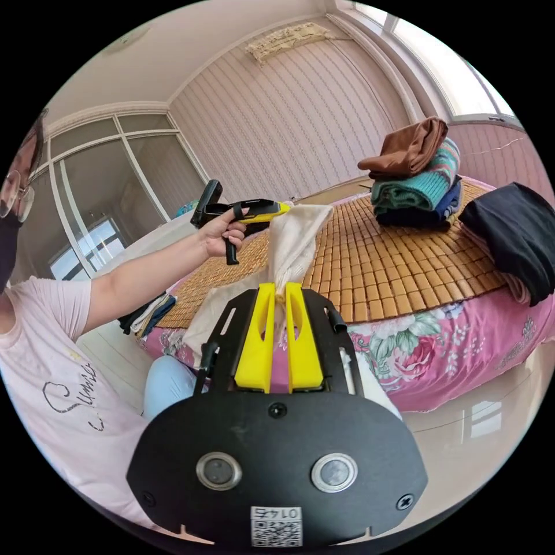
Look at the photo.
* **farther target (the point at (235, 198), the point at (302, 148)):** the point at (235, 198)
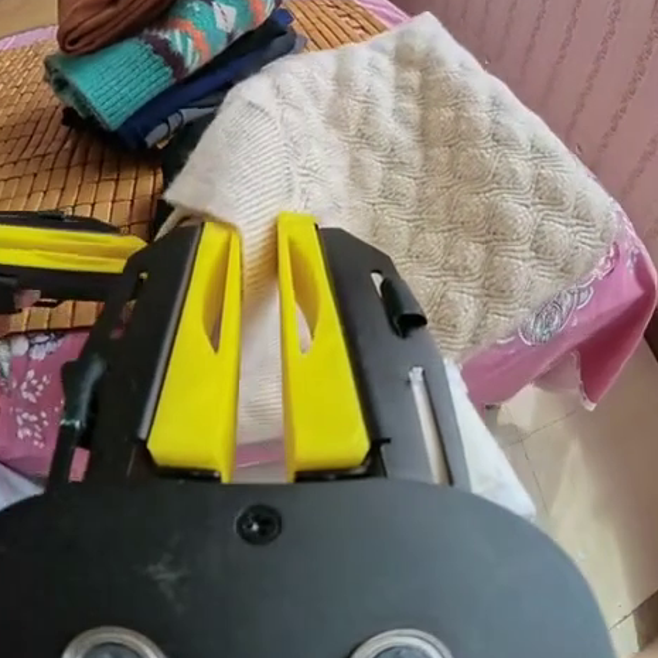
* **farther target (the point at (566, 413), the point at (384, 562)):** the point at (566, 413)
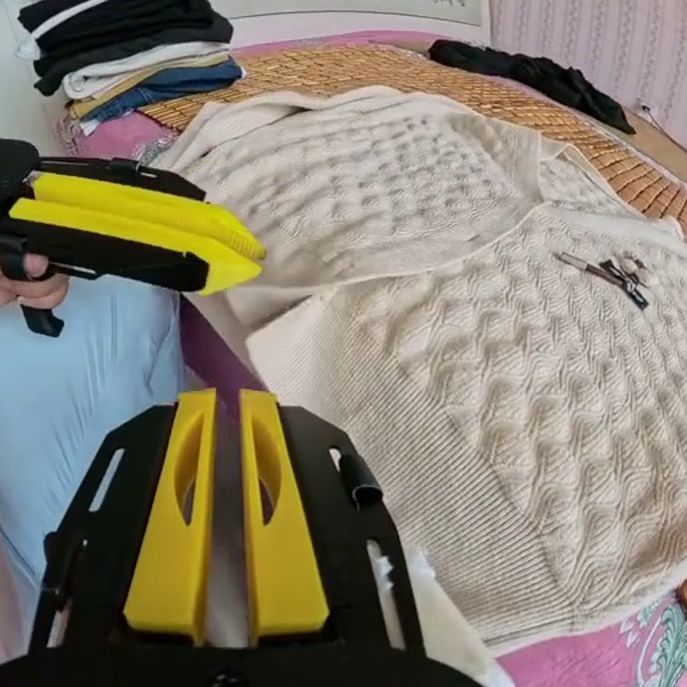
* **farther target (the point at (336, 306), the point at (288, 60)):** the point at (288, 60)
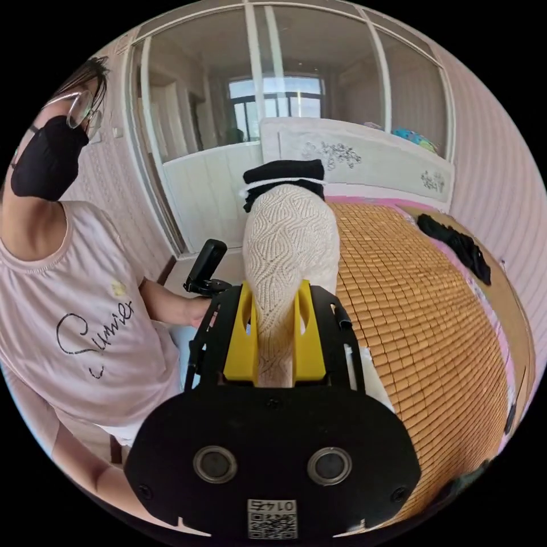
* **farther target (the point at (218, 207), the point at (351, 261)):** the point at (218, 207)
